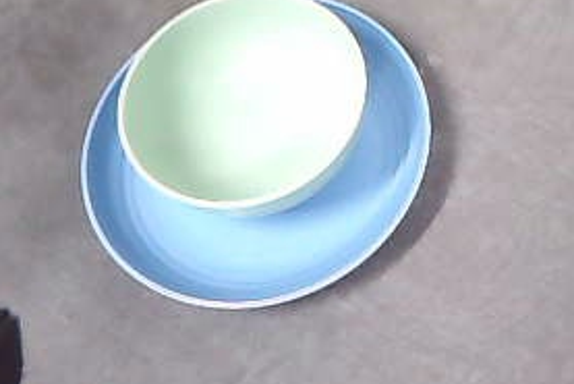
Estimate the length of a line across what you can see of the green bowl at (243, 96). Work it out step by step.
Real span ≈ 13.3 cm
Edge pixels: (121, 101), (363, 101)
Span in the image = 363 - 121 = 242 px
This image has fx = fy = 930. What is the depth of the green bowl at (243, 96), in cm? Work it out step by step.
Depth = focal length × real span / span in the image = 930 × 13.3 / 242 = 51.1 cm
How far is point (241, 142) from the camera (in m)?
0.533
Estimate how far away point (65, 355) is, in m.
0.501
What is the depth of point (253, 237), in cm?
50.9
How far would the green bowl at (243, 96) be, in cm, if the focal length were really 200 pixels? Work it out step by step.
Depth = focal length × real span / span in the image = 200 × 13.3 / 242 = 11.0 cm
